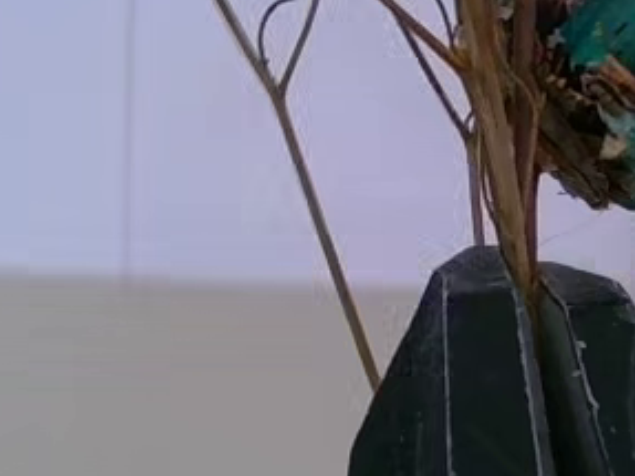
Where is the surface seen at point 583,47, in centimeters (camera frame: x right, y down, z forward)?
(3.1, -2.2, 9.8)

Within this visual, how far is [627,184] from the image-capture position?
97 mm

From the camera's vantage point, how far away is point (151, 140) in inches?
26.46

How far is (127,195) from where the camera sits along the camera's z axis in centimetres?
68.9

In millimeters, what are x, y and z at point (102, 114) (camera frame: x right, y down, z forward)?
(-155, -92, 666)

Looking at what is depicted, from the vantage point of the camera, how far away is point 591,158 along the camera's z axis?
0.097 m

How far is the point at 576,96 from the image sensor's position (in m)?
0.097

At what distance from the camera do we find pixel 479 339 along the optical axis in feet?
0.237

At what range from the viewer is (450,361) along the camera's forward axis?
7.0cm

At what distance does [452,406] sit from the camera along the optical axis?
66 mm

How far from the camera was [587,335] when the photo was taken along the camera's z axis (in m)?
0.073
